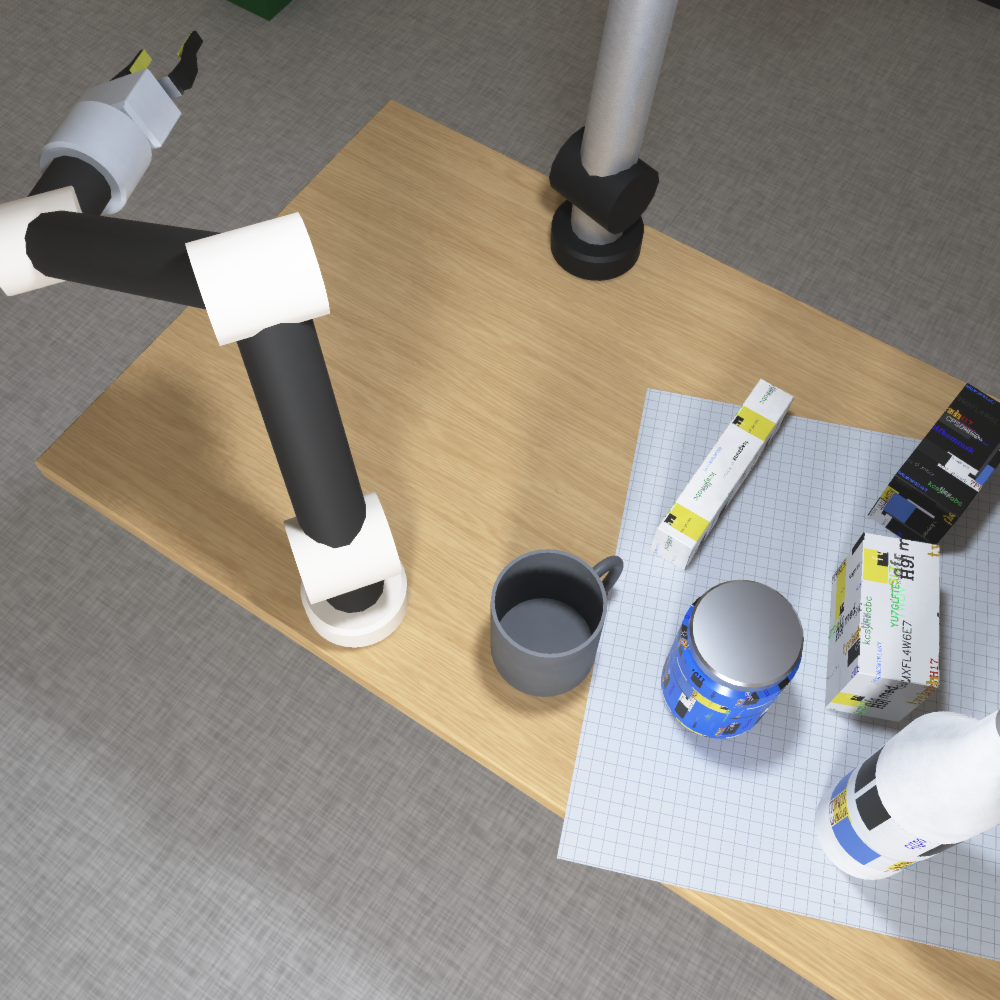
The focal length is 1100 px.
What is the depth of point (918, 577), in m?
0.845
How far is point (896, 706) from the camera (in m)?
0.856
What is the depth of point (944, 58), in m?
2.190
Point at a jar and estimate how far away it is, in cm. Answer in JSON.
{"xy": [731, 658], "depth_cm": 77.3}
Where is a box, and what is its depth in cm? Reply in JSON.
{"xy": [884, 628], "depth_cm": 82.6}
